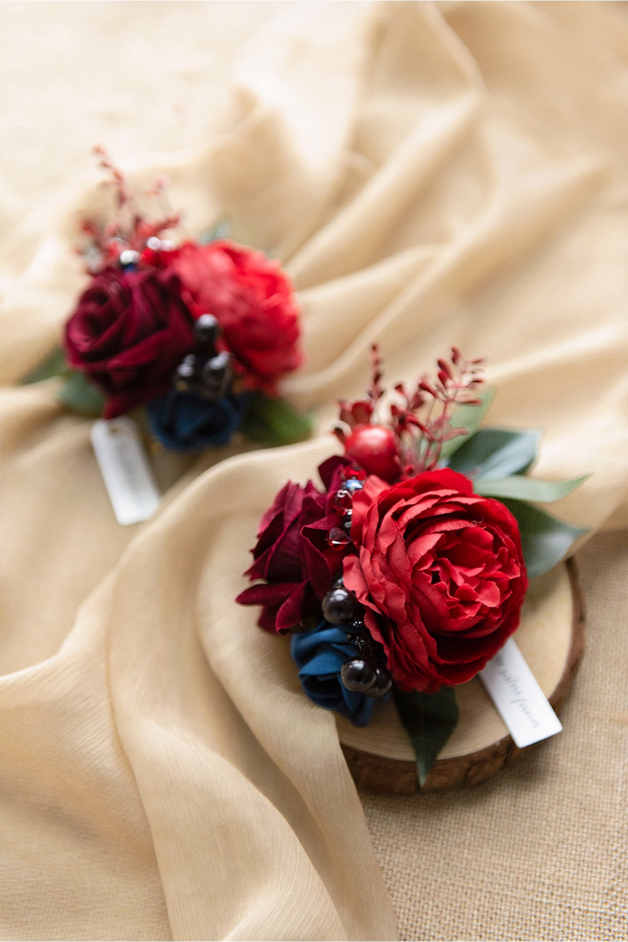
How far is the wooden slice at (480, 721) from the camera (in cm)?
64.6
